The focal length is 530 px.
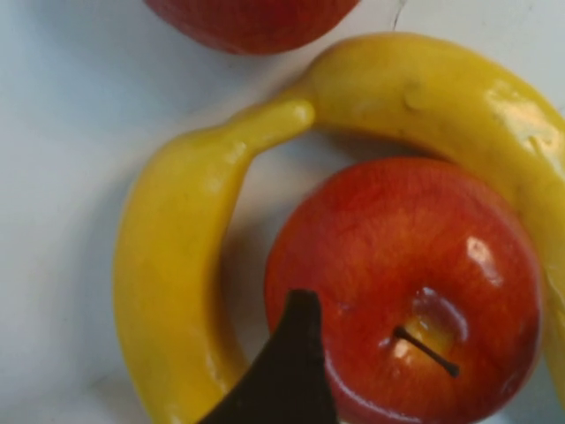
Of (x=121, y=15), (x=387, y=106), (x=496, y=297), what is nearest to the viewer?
(x=496, y=297)

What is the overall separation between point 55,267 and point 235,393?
0.515ft

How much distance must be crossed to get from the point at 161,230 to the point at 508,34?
133 mm

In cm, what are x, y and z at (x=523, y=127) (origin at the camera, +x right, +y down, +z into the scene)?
(7.1, -2.8, 15.7)

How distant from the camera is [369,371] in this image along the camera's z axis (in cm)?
14.1

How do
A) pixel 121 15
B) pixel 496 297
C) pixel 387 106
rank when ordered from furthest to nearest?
pixel 121 15
pixel 387 106
pixel 496 297

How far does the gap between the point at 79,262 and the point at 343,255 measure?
0.373 ft

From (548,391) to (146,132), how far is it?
17.9 cm

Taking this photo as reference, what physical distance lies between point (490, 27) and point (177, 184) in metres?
0.118

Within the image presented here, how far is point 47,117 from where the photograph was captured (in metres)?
0.196

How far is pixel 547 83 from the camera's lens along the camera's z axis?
18.5 cm

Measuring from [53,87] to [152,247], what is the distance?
0.253 feet

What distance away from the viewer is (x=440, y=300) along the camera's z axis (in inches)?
5.55

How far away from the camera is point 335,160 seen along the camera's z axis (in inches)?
7.61

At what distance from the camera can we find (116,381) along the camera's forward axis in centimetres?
21.2

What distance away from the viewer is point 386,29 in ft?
0.609

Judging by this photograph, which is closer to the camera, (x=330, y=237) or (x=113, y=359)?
(x=330, y=237)

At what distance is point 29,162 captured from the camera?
19.9cm

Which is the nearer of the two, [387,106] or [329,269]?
[329,269]

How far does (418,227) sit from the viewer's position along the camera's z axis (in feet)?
0.453

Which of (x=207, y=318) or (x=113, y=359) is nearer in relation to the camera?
(x=207, y=318)

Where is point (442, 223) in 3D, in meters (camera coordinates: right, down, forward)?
(0.042, 0.000, 0.138)

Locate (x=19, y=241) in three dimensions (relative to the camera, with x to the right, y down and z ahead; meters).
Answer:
(-0.098, 0.007, 0.204)
